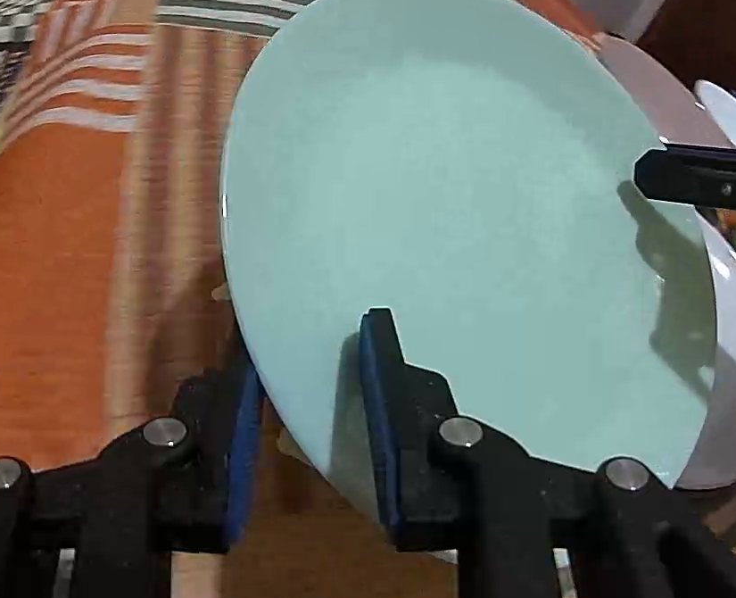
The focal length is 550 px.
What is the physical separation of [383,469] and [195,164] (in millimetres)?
205

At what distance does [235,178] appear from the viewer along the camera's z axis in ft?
0.366

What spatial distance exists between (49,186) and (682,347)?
26.6cm

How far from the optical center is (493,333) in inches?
5.87

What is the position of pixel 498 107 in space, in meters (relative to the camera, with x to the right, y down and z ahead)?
(0.046, -0.064, 0.176)

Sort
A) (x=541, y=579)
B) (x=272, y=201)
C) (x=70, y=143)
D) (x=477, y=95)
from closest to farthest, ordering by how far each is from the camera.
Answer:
(x=541, y=579), (x=272, y=201), (x=477, y=95), (x=70, y=143)

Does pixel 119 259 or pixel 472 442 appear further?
pixel 119 259

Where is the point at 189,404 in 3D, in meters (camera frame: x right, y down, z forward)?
(-0.030, 0.019, 0.090)

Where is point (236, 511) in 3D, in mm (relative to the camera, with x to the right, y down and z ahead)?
(-18, 32, 76)

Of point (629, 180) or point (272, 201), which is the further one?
point (629, 180)

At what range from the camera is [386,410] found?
9.2 centimetres

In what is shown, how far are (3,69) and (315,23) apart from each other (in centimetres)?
32.9

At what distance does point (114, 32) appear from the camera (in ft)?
0.918

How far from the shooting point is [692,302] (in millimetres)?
179

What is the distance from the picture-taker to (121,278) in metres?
0.203

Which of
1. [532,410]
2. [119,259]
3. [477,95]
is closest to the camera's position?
[532,410]

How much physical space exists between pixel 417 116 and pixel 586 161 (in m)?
0.074

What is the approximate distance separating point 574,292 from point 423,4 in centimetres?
10.5

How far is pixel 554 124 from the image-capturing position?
18.7cm

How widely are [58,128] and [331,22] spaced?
0.558 feet

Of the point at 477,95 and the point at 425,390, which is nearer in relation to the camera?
the point at 425,390

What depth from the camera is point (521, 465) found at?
0.077 meters

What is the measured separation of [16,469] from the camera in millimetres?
67
